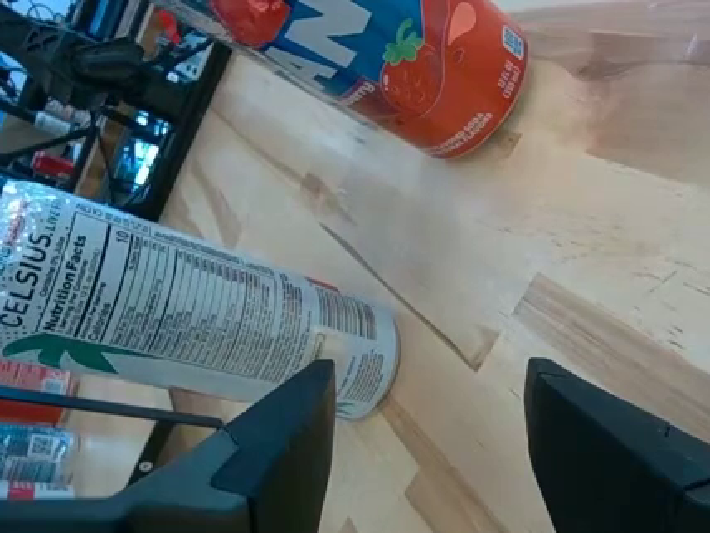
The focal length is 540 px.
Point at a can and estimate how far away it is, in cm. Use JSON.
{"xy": [95, 293], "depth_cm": 16.4}
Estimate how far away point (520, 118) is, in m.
0.225
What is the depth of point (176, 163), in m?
0.661
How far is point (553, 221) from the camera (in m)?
0.198
